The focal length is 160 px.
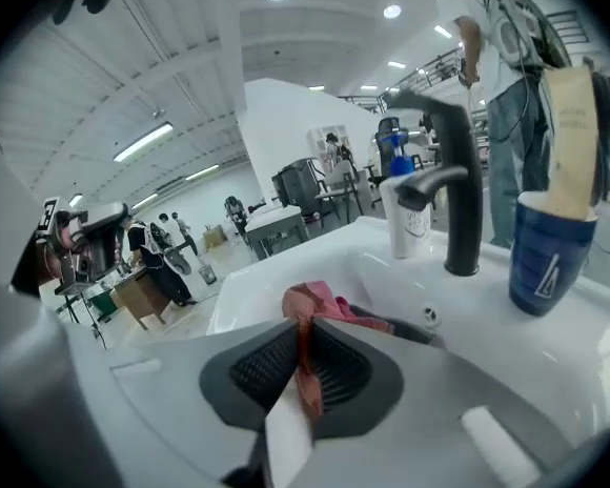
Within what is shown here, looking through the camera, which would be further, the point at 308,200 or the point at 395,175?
the point at 308,200

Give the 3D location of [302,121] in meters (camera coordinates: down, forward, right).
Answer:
(-3.096, 3.436, -0.065)

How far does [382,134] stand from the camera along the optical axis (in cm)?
164.8

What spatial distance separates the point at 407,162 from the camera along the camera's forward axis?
178mm

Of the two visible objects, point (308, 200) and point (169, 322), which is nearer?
point (169, 322)

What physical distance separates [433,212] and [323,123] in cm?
367.2

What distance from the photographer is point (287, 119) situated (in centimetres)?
330.4

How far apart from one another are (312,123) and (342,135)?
871 millimetres

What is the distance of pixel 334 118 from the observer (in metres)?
3.658

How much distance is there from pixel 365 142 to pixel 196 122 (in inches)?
173.15

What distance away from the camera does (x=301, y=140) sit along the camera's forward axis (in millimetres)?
3554

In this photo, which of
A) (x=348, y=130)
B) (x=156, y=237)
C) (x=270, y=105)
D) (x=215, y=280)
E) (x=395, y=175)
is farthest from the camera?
(x=348, y=130)

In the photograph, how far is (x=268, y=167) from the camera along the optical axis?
2.941m

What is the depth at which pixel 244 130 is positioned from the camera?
2.633 m

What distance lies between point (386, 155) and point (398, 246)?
2136mm

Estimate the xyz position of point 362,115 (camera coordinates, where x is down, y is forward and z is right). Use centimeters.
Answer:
(-391.6, 389.9, 174.5)

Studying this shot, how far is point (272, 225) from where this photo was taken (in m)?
1.081

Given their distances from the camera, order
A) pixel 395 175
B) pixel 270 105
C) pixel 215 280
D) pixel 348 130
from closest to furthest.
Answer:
pixel 395 175 < pixel 215 280 < pixel 270 105 < pixel 348 130

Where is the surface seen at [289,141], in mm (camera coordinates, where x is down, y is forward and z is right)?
(-2484, 3454, -368)

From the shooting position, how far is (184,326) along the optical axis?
1523 millimetres

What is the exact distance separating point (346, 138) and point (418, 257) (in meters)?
4.788

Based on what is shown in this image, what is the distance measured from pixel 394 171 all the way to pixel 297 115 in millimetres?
4473

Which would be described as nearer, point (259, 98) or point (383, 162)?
point (383, 162)
